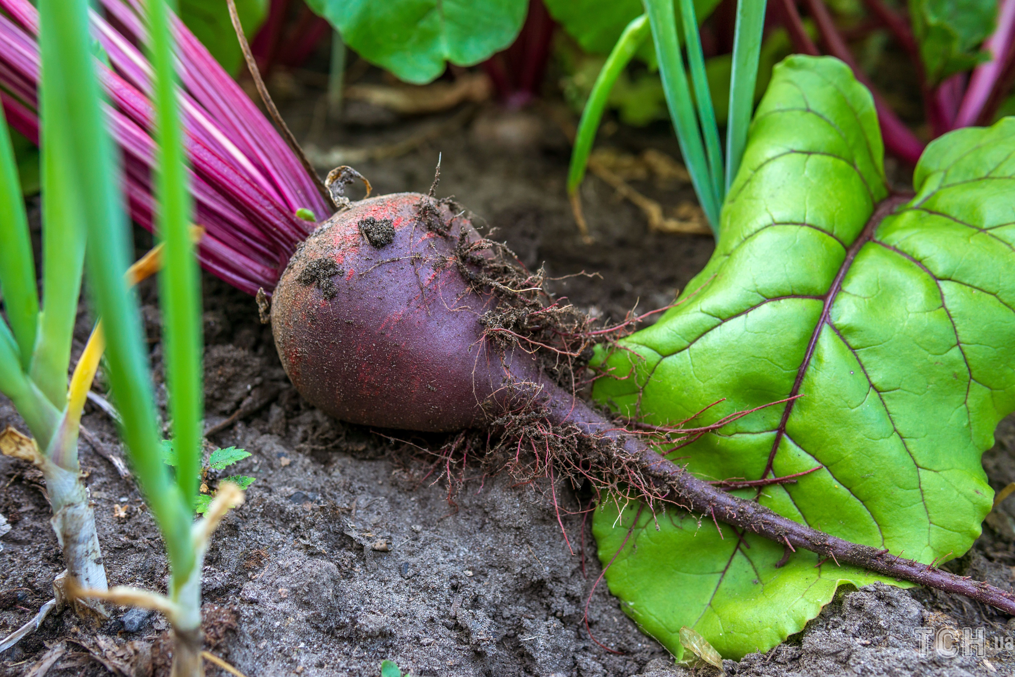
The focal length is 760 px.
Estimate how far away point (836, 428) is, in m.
0.213
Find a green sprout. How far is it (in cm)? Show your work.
Pixel: (212, 464)
Opposite edges: (162, 462), (256, 479)
Size in pixels = √((256 - 162)² + (479 - 462)²) = 96 px
Physical size ≈ 2.6 cm
Distance = focal length · physical size / size in pixels = 760 · 2.6 / 96 = 20.6 cm
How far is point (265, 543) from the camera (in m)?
0.205
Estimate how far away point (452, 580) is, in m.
0.211
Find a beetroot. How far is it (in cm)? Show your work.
Pixel: (397, 321)
Opposite edges: (305, 242), (500, 410)
Size in pixels = √((500 - 305)² + (410 - 242)²) = 257 px
Physical size ≈ 7.6 cm
Distance = focal length · physical size / size in pixels = 760 · 7.6 / 257 = 22.5 cm
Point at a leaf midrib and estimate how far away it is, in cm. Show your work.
Pixel: (825, 311)
Opposite edges: (755, 499), (892, 195)
Size in pixels = √((892 - 755)² + (499 - 195)²) = 333 px
Physical size ≈ 10.4 cm
Distance = focal length · physical size / size in pixels = 760 · 10.4 / 333 = 23.7 cm
